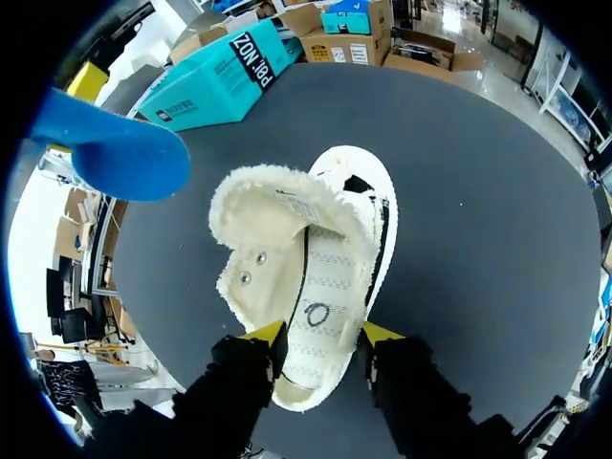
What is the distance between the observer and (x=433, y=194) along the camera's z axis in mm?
197

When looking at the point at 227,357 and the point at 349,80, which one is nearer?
the point at 227,357

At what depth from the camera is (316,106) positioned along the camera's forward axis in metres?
0.269

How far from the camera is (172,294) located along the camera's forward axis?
0.841 ft

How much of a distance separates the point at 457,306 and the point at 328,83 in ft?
1.300

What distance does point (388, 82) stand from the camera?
0.253 meters

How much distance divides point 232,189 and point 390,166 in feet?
0.630

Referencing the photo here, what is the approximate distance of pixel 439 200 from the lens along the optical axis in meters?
0.195

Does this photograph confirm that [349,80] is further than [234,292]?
Yes

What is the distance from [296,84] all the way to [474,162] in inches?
13.34

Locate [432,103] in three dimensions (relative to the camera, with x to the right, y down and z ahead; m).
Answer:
(0.182, -0.224, 0.224)

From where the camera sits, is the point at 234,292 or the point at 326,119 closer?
the point at 234,292

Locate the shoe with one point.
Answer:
[330,277]

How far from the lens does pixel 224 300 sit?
0.229 meters

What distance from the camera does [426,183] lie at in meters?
0.202

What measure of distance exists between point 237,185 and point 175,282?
0.272 metres

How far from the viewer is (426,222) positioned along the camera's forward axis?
0.636 ft

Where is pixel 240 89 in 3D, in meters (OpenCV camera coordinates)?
(-0.140, -0.275, 0.259)
